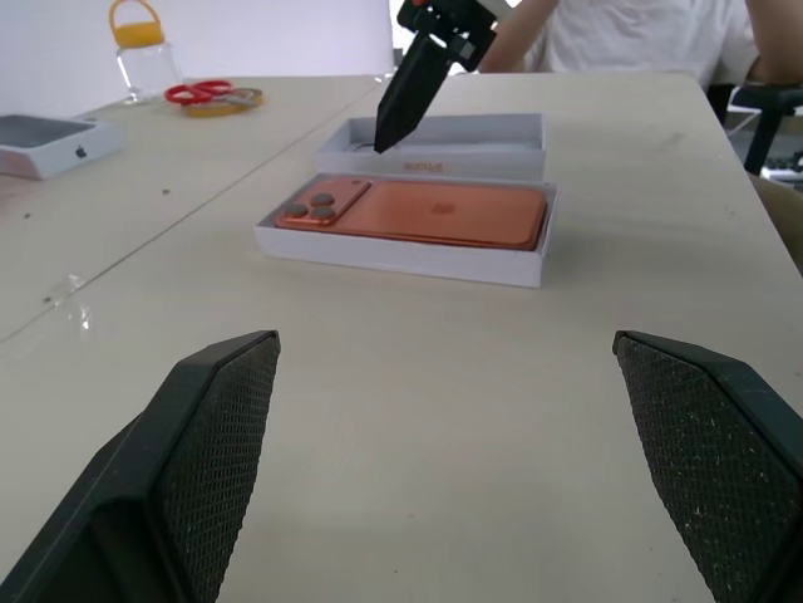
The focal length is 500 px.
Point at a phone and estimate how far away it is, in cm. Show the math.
Pixel: (424, 212)
Opposite edges: (289, 202), (543, 219)
Span in the image = √((543 - 289)² + (219 - 202)²) = 255 px
Actual span ≈ 16.0 cm
Distance = focal length × actual span / span in the image = 500 × 16.0 / 255 = 31.4 cm
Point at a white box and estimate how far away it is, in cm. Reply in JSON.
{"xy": [40, 147], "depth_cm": 45.9}
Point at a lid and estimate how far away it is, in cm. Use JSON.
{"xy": [141, 34], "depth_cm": 66.2}
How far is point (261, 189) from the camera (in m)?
0.398
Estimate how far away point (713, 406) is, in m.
0.072
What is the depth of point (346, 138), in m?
0.447
